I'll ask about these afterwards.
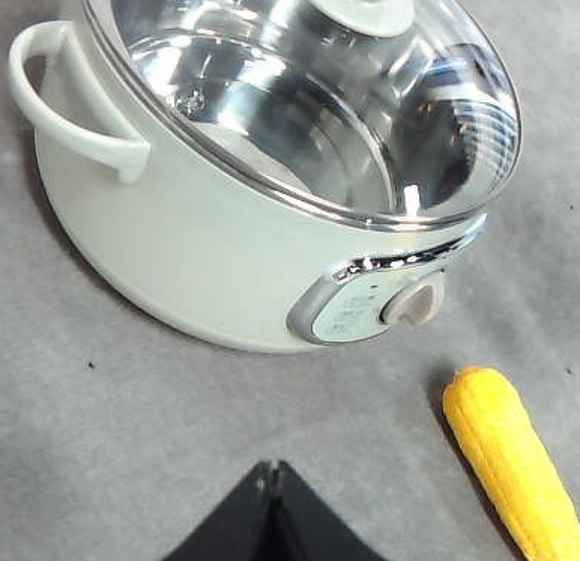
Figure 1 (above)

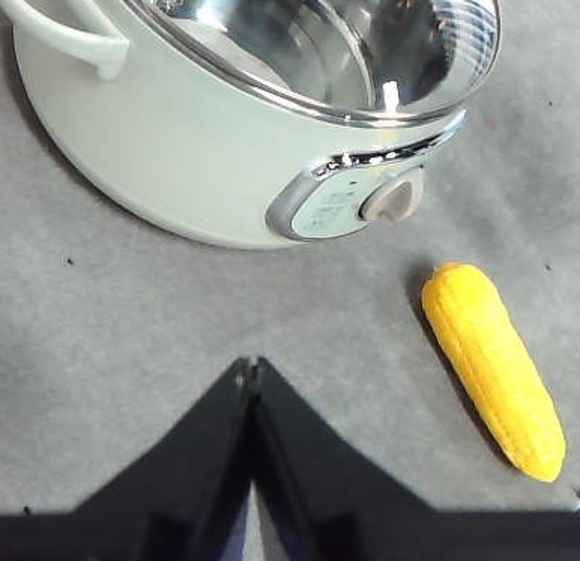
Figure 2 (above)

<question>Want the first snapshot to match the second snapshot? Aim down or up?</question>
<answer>down</answer>
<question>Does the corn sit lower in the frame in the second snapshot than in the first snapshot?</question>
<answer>no</answer>
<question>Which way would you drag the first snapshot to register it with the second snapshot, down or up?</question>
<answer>up</answer>
